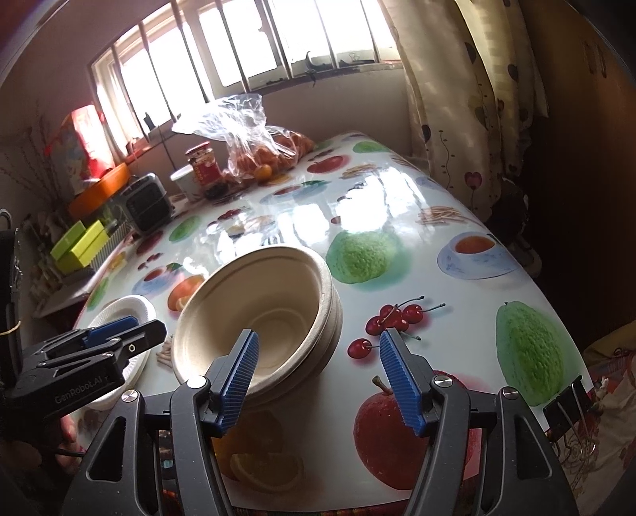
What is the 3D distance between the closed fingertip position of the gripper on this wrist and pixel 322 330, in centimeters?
0.7

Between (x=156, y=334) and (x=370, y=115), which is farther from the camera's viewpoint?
(x=370, y=115)

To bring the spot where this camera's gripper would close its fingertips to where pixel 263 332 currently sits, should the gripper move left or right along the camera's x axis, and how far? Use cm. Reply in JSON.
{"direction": "left", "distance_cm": 4.5}

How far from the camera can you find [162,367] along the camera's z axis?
21.0 centimetres

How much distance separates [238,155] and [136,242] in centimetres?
34.1

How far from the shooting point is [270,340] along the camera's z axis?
18.8 cm

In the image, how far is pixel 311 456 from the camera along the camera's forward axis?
12.8 centimetres

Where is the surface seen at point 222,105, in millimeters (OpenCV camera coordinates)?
(-235, -408, 472)

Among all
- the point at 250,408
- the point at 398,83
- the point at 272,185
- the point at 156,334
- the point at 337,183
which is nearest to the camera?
the point at 250,408

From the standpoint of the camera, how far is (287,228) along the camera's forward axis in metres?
0.34

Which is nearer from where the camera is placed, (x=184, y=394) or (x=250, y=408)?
(x=184, y=394)

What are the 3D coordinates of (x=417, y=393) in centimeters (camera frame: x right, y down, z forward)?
(3.3, 4.1, 7.0)

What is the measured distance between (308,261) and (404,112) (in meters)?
0.73

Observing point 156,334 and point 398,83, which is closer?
point 156,334

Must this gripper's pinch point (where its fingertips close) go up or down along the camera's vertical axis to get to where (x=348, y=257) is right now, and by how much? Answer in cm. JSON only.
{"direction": "up", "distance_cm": 5.0}

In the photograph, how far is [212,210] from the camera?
0.48 m

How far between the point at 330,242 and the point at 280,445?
22.0 centimetres

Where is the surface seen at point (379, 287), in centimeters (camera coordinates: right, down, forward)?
(5.6, 1.6, 21.8)

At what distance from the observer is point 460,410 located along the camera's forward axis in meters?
0.06

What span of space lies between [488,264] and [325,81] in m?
0.69

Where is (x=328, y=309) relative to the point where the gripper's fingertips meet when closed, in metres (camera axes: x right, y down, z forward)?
(0.005, -0.015, 0.003)

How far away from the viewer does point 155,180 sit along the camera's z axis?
0.47 meters

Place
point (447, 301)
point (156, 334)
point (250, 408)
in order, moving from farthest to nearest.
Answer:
point (447, 301) → point (156, 334) → point (250, 408)

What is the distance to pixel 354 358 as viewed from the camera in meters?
0.18

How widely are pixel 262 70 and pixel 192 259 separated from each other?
0.70 meters

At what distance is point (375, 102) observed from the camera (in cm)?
61.1

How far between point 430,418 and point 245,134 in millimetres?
612
